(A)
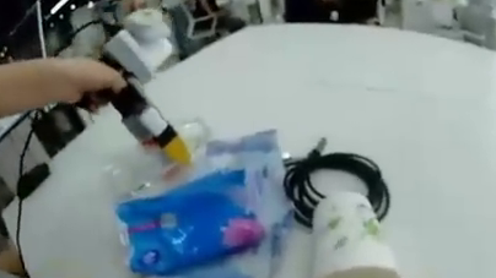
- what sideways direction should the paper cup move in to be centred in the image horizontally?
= left
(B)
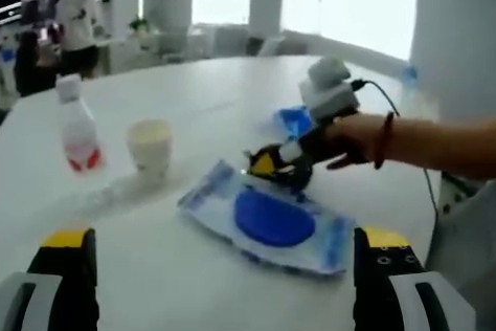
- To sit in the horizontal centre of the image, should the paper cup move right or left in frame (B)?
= right
